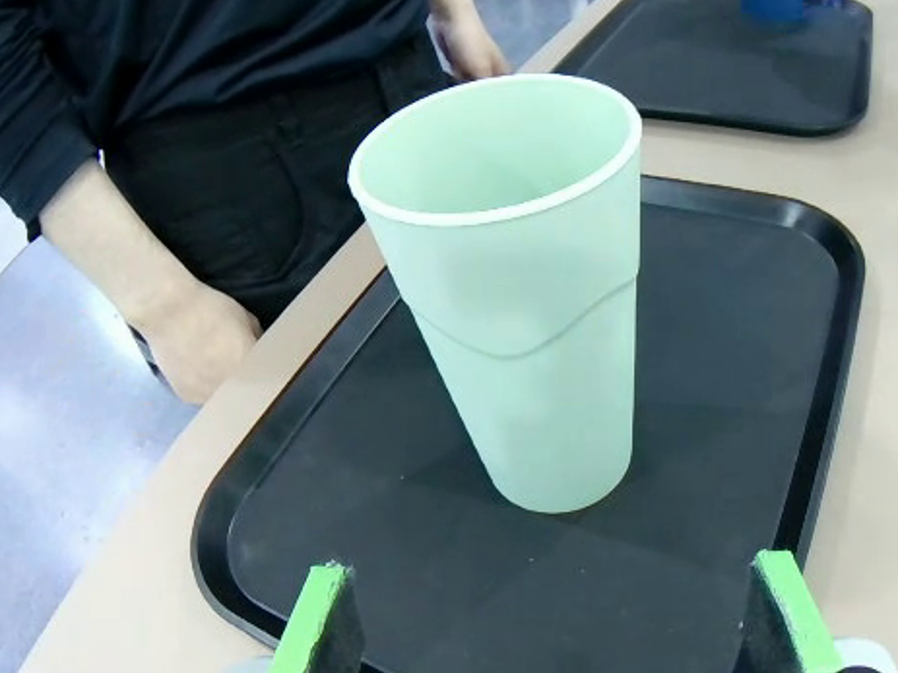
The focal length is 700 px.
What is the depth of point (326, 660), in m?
0.11
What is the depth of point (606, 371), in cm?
23.7
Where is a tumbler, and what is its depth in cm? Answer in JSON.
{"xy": [511, 286], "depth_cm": 18.8}
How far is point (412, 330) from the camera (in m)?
0.38
